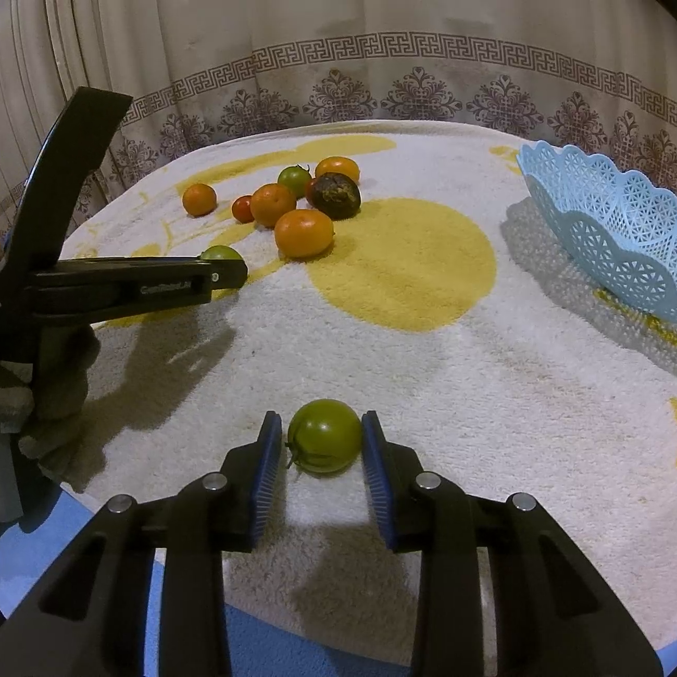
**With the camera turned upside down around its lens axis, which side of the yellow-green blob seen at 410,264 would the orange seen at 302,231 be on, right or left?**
Right.

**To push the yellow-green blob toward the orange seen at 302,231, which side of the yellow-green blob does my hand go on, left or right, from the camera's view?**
Right.

